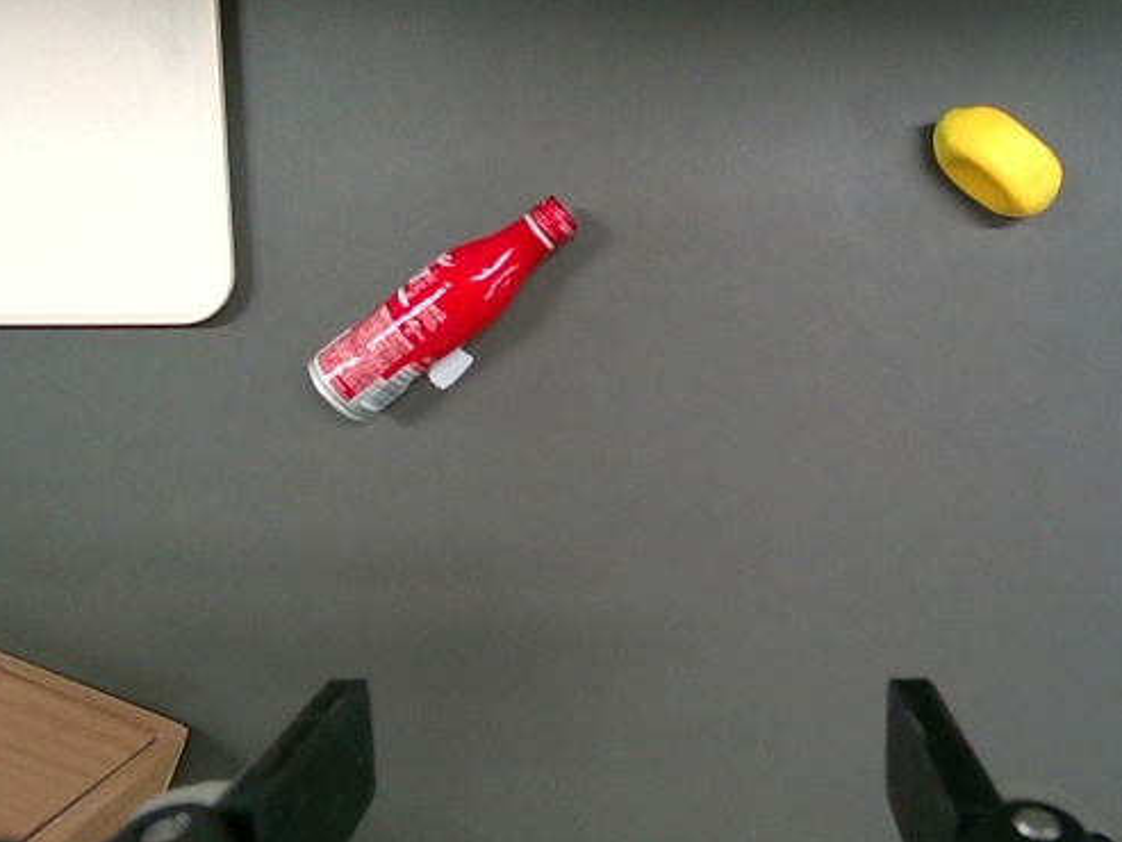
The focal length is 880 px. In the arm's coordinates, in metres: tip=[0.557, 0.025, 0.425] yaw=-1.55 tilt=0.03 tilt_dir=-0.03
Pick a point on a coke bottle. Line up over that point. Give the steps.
Coke bottle: at (435, 310)
Spot straight below the gripper: (663, 409)
Gap right in the image ≈ -0.136 m
Gap up in the image ≈ 0.070 m
Image right, in the arm's axes = (cos(yaw), sin(yaw)) = (cos(-1.55), sin(-1.55)) = (0.021, -1.000)
Image up, in the arm's axes = (-sin(yaw), cos(yaw)) = (1.000, 0.021)
Move = gap right * image right + gap up * image up = -0.136 * (0.021, -1.000) + 0.070 * (1.000, 0.021) = (0.067, 0.137) m
Target = tip + move = (0.557, 0.025) + (0.067, 0.137) = (0.624, 0.162) m
Distance to move = sqrt(0.067^2 + 0.137^2) = 0.153 m
Lined up before the move (within 0.02 m)? 0.153 >= 0.02, so no
